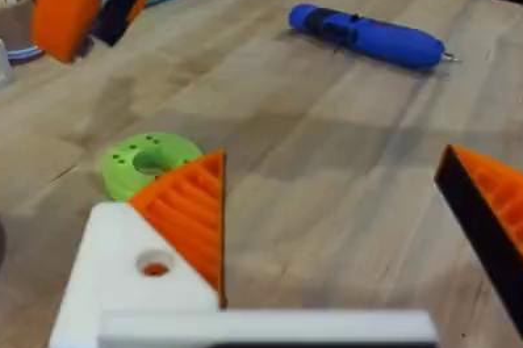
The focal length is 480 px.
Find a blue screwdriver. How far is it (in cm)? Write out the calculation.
Location: (364, 37)
Opposite edges: (289, 11), (444, 59)
Apparent size = sqrt((444 - 289)^2 + (59 - 11)^2) = 162 px
Actual size: about 20.9 cm
Depth = focal length * actual size / apparent size = 480 * 20.9 / 162 = 61.9 cm
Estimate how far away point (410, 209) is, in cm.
40.6
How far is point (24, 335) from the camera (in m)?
0.30
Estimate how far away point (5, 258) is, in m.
0.35
